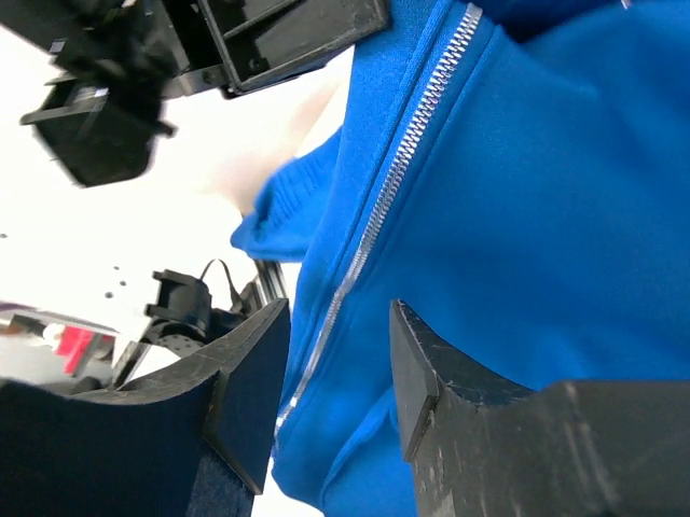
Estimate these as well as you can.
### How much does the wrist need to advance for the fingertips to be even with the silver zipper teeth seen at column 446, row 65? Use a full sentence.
The forward offset of the silver zipper teeth seen at column 446, row 65 from the gripper's fingertips along the approach axis is 2.5 inches.

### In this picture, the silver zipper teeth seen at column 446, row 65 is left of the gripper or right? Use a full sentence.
To grasp the silver zipper teeth seen at column 446, row 65, the jaws have to slide right.

